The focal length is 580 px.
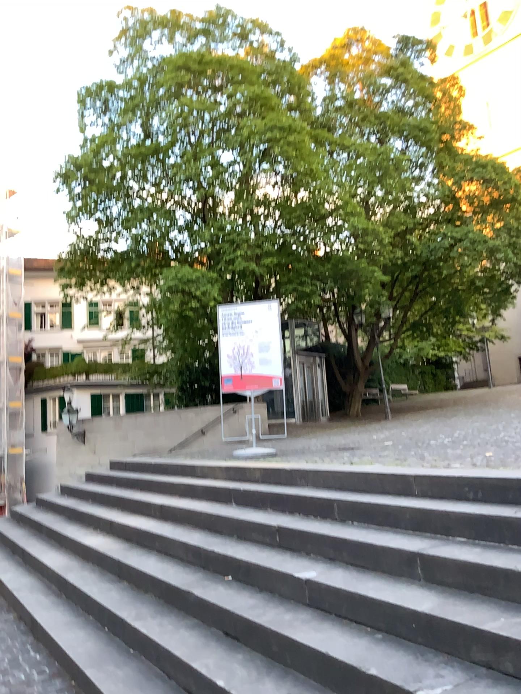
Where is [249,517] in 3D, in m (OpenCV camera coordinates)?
(-0.07, 1.35, 4.36)

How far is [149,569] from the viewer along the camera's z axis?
4.15 m

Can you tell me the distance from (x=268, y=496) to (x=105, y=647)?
5.47ft

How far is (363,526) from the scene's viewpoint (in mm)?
3484

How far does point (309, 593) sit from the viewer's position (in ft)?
10.0

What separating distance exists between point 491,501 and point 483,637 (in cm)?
116

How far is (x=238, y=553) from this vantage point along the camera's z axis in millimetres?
3789

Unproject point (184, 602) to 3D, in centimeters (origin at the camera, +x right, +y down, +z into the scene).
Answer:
(-47, 164, 360)

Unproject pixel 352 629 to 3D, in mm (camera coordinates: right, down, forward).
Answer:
(430, 1332, 2652)

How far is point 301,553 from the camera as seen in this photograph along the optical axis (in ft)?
11.9

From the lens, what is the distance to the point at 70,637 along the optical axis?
3.73 m

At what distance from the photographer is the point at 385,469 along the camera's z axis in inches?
163

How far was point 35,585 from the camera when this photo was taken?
4805 millimetres

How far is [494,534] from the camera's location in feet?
9.40
